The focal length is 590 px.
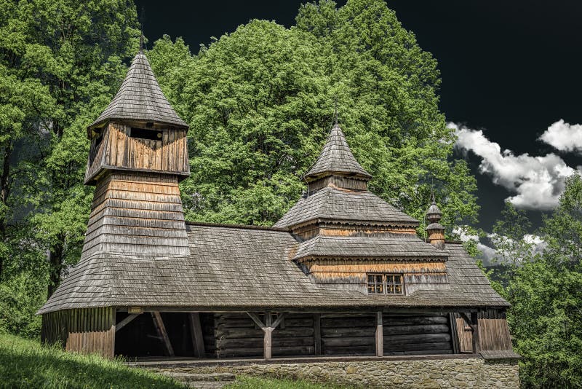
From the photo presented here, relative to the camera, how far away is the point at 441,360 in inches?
938

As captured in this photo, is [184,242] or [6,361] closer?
[6,361]

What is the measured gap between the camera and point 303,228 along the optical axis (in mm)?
26109

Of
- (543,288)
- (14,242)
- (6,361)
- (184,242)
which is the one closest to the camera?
(6,361)

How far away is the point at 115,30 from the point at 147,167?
53.4ft

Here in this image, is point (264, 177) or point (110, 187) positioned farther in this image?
point (264, 177)

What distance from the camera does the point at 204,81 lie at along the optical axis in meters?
35.6

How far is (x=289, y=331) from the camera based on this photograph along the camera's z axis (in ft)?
76.8

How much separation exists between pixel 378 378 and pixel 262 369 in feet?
15.8

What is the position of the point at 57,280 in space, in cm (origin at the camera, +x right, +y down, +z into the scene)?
(-1297, 478, 3300)

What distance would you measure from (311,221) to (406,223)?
13.8 feet

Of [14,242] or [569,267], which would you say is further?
[569,267]

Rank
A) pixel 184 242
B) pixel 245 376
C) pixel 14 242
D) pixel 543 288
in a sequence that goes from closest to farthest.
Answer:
pixel 245 376 < pixel 184 242 < pixel 14 242 < pixel 543 288

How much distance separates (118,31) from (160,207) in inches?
688

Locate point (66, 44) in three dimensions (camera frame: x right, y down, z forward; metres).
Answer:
(-12.47, -8.31, 33.06)

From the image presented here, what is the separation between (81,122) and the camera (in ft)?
104

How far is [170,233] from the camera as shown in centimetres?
2248

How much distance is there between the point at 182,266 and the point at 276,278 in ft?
12.1

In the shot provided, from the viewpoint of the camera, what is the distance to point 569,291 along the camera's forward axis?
130 ft

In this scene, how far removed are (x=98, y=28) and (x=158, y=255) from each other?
19.5m

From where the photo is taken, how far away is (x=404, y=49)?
142 feet

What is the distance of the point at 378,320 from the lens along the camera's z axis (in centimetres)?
2312

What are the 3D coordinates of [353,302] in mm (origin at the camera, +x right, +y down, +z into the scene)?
(2380, 4086, 22500)
